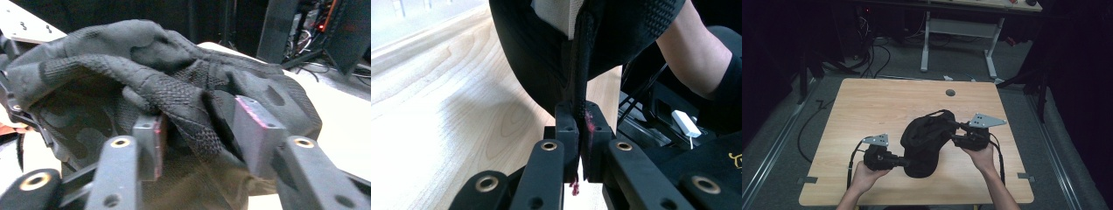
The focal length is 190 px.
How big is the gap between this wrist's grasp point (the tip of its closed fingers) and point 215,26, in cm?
164.8

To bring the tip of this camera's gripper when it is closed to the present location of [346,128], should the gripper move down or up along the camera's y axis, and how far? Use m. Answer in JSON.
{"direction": "down", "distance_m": 0.036}

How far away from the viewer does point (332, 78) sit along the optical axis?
5.087ft

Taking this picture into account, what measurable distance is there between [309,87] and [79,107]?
47.1cm

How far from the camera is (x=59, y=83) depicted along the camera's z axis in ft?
0.319

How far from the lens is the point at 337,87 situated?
4.748 feet

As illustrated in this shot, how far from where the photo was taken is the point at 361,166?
0.892ft

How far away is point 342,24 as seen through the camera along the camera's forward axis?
4.954 feet

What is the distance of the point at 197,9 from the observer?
145.1 cm

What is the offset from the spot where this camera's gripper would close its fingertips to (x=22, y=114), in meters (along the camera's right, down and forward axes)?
(-0.173, 0.003, 0.077)

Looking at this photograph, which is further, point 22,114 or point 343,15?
point 343,15

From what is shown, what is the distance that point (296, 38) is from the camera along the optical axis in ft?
5.136

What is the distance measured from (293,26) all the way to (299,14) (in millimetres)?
100

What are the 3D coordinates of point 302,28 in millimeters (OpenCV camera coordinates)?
(968, -632, 1560)

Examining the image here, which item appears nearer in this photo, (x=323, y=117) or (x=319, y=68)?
(x=323, y=117)

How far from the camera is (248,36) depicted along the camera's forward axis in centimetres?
150.9

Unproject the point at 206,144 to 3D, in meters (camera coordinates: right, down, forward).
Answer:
(0.010, 0.019, 0.088)

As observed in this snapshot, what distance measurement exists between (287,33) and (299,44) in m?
0.357

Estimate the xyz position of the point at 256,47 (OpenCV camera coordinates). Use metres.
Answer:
(0.571, -0.456, 1.511)

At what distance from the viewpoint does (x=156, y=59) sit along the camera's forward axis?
0.127 meters

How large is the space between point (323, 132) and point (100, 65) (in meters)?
0.374

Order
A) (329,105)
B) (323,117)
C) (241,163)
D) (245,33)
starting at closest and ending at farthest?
1. (241,163)
2. (323,117)
3. (329,105)
4. (245,33)

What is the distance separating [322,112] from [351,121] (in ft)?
0.149

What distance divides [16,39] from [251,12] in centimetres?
151.5

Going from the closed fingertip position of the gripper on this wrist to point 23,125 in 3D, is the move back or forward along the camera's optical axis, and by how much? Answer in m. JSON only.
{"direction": "forward", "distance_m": 0.083}

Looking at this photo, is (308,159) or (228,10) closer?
(308,159)

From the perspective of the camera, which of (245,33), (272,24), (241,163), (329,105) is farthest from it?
(245,33)
